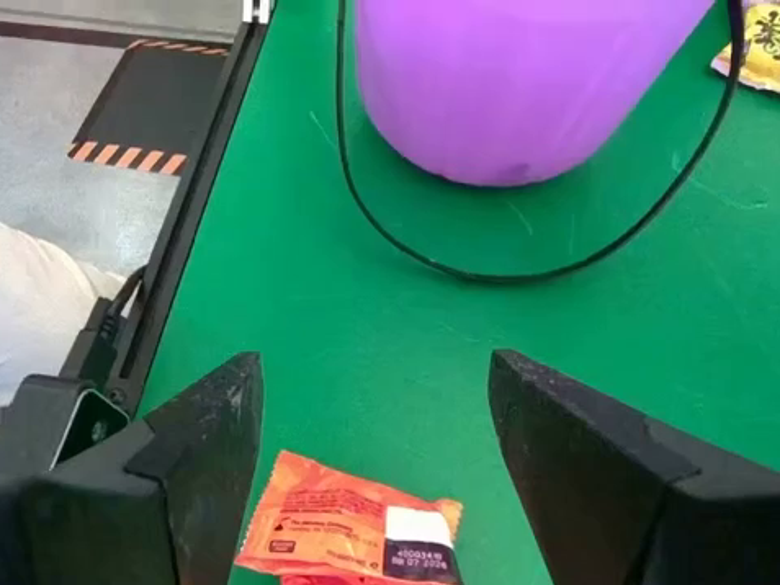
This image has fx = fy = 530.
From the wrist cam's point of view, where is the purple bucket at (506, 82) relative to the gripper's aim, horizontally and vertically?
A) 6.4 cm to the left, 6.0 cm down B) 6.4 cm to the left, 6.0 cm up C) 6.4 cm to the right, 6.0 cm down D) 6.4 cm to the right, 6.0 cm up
D)

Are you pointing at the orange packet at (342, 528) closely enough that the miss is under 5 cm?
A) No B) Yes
A)

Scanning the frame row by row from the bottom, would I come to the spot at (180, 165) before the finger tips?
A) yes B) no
B)

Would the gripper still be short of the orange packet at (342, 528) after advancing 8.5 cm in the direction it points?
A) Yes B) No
B)

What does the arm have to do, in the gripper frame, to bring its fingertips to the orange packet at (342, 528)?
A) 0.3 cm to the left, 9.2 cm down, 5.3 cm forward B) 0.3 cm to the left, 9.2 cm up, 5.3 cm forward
A)

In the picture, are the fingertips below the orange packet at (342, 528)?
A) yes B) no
B)

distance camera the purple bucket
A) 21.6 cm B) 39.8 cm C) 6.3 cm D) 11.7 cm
A)

